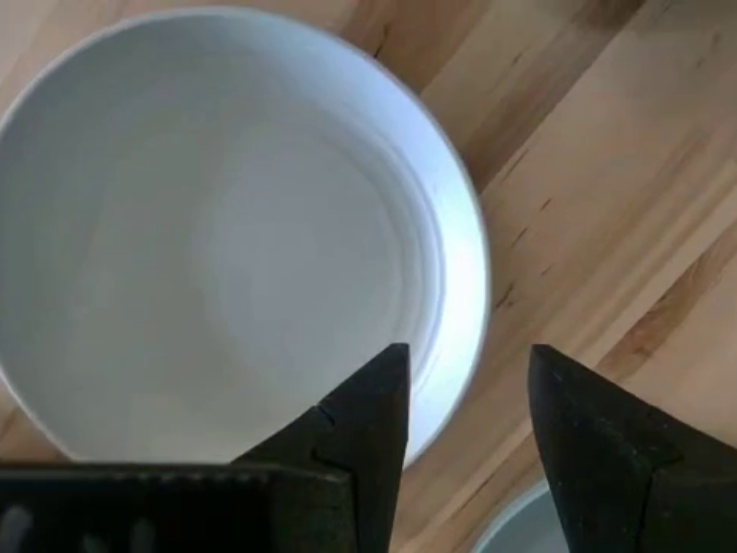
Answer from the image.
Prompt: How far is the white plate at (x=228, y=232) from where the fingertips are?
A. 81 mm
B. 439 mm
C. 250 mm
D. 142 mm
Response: D

